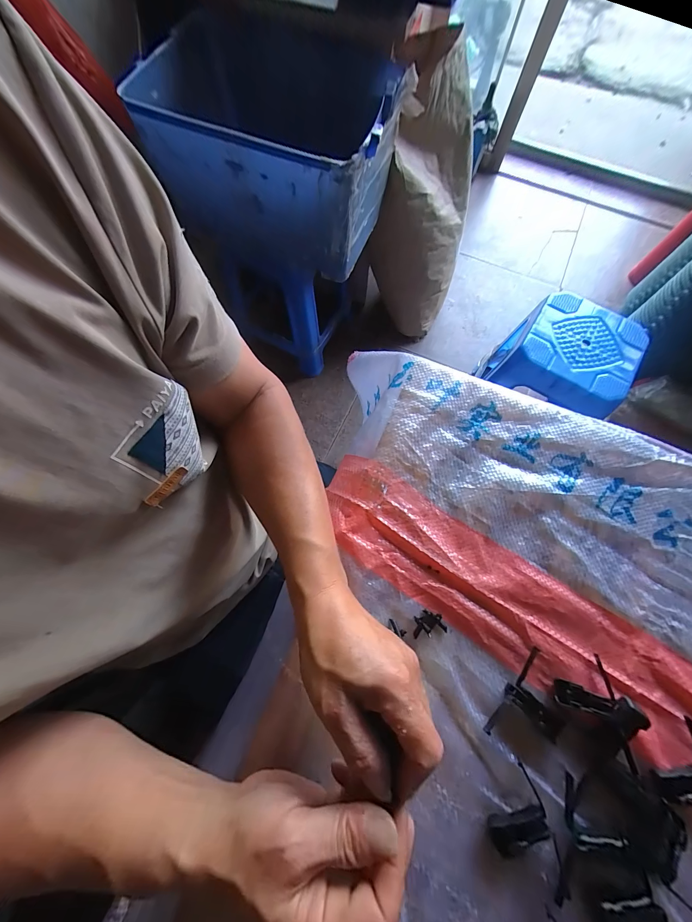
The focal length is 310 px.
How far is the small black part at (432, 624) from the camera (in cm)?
29.5
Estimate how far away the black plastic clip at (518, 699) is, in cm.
27.2
